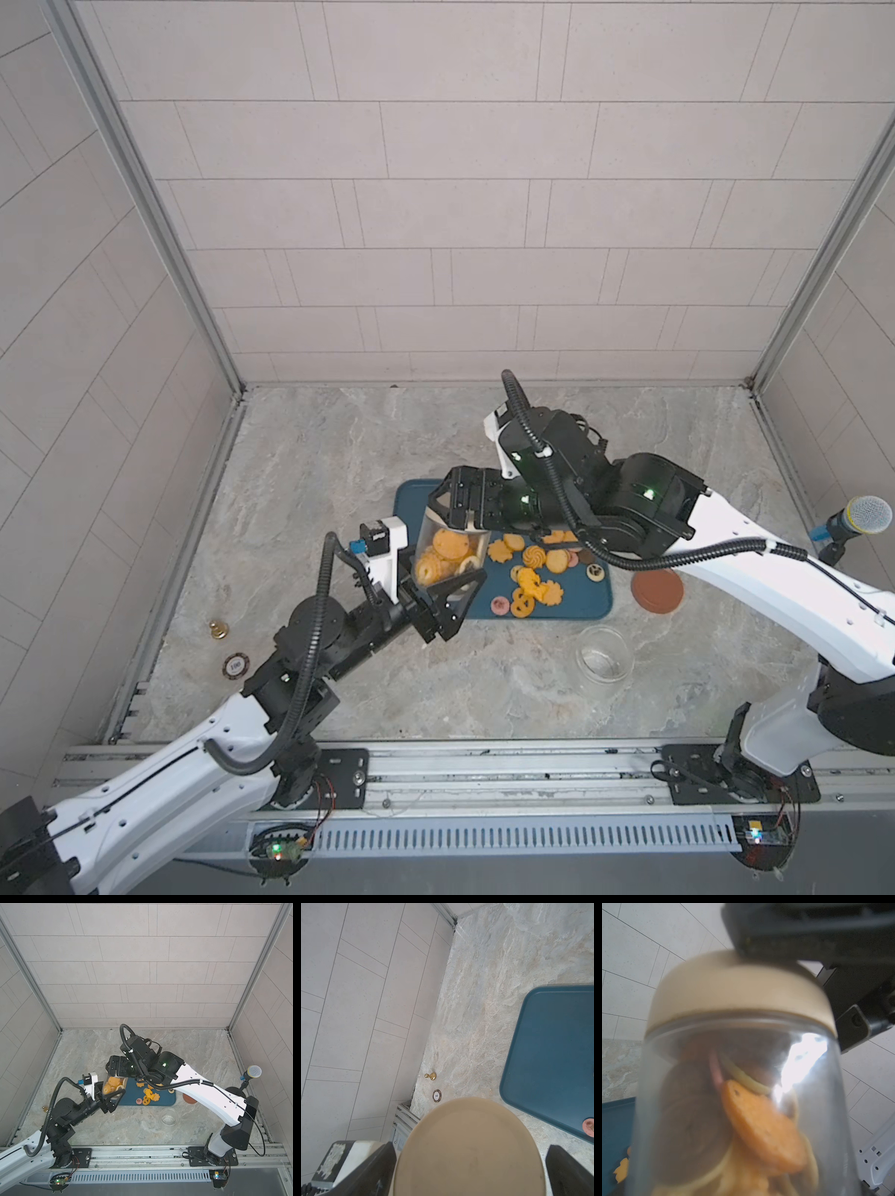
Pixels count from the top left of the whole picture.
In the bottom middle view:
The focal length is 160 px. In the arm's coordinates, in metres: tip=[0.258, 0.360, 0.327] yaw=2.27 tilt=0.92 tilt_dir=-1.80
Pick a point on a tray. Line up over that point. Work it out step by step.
Tray: at (573, 1042)
Spot straight below the gripper: (564, 1114)
Error right in the picture ≈ 0.031 m
Error up in the picture ≈ 0.135 m
Picture right, in the arm's axes = (cos(yaw), sin(yaw)) = (cos(2.27), sin(2.27)) = (-0.644, 0.765)
Picture up, in the arm's axes = (-sin(yaw), cos(yaw)) = (-0.765, -0.644)
Move = error right * picture right + error up * picture up = 0.031 * (-0.644, 0.765) + 0.135 * (-0.765, -0.644) = (-0.123, -0.063) m
New position = tip + move = (0.258, 0.360) + (-0.123, -0.063) = (0.135, 0.297) m
Distance to move = sqrt((-0.123)^2 + (-0.063)^2) = 0.138 m
Lined up already (within 0.02 m)? 0.138 >= 0.02, so no
